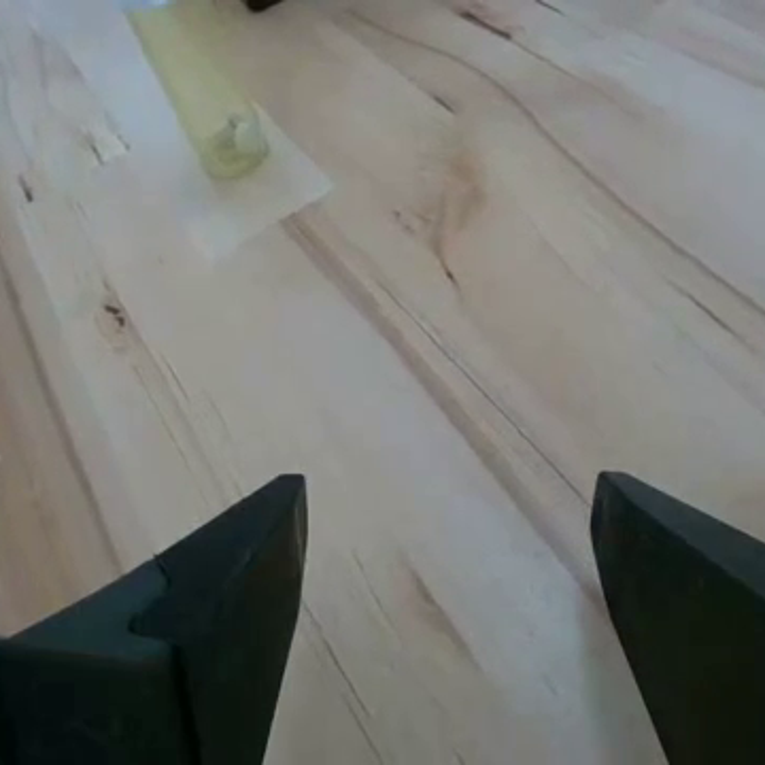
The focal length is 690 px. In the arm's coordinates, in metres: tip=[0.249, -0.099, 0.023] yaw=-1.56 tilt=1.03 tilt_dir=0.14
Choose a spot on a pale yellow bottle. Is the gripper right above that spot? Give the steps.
Pale yellow bottle: pixel (160, 32)
Spot straight below the gripper: (471, 573)
Error right in the image ~ -0.108 m
Error up in the image ~ 0.228 m
Image right, in the arm's axes = (cos(yaw), sin(yaw)) = (cos(-1.56), sin(-1.56)) = (0.011, -1.000)
Image up, in the arm's axes = (-sin(yaw), cos(yaw)) = (1.000, 0.011)
Move = error right * image right + error up * image up = -0.108 * (0.011, -1.000) + 0.228 * (1.000, 0.011) = (0.227, 0.111) m
Goal = tip + move = (0.249, -0.099) + (0.227, 0.111) = (0.476, 0.012) m
Length of the move = sqrt(0.227**2 + 0.111**2) = 0.253 m
Lined up (within 0.02 m)? 0.253 >= 0.02, so no
